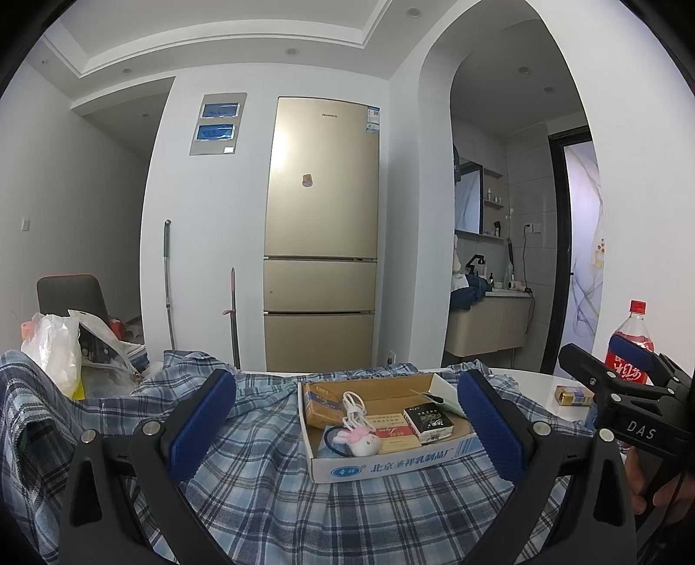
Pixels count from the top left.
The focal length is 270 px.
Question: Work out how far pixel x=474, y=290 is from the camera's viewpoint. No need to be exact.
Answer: roughly 144cm

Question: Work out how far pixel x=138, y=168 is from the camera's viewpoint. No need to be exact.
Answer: roughly 250cm

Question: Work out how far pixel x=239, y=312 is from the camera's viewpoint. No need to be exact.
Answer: roughly 160cm

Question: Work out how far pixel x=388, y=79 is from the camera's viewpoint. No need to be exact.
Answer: roughly 161cm

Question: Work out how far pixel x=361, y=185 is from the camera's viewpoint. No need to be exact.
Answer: roughly 118cm

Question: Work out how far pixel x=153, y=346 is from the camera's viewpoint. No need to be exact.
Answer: roughly 147cm

